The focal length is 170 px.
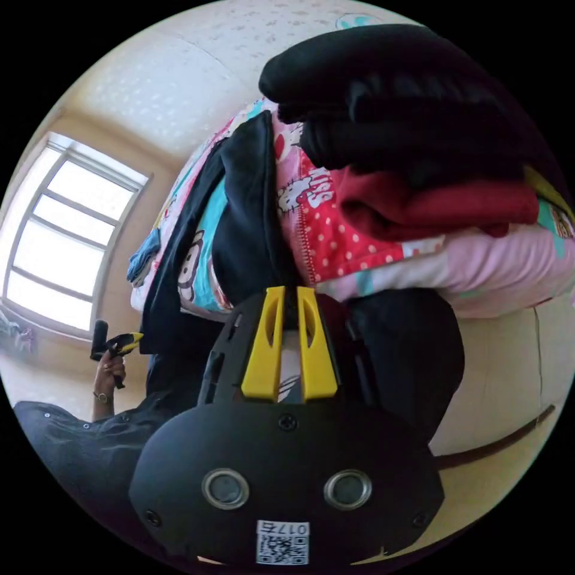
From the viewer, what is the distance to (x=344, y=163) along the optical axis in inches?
4.94

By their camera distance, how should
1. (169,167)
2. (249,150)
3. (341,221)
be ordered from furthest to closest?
(169,167)
(249,150)
(341,221)

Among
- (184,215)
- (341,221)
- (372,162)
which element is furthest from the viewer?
(184,215)

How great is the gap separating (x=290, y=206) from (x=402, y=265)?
0.18m

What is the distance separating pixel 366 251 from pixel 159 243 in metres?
1.13

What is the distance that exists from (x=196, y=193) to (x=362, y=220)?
0.78 m

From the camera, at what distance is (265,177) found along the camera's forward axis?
30.8 cm

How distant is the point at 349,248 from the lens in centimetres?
18.7

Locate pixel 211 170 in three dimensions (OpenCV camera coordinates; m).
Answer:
(-0.367, -0.592, 0.623)

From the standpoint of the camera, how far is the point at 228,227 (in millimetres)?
324

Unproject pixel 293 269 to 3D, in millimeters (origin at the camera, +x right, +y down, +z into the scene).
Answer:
(7, -36, 230)

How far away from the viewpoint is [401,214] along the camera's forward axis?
0.393ft

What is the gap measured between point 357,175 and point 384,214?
1.71 inches

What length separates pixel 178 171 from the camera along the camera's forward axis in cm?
180.3

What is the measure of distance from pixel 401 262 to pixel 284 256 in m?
0.15

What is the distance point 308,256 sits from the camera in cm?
21.9

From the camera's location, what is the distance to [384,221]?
0.447 feet

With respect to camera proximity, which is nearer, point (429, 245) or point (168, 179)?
point (429, 245)

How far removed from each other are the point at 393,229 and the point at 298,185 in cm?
19.1

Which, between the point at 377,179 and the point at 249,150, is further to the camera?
the point at 249,150

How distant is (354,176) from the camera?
125 millimetres

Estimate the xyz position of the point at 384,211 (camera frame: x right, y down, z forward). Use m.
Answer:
(0.084, -0.073, 0.123)

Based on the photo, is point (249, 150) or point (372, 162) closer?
point (372, 162)
